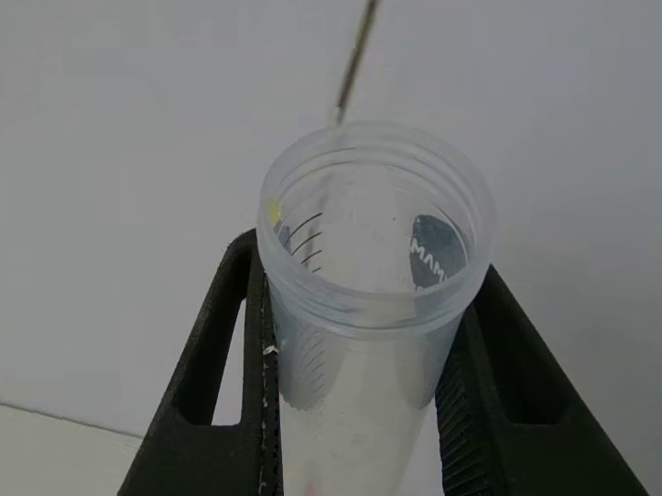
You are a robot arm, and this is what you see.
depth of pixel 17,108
0.265 m
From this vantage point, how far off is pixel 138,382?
0.373 m
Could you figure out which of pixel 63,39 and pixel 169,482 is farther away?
pixel 63,39
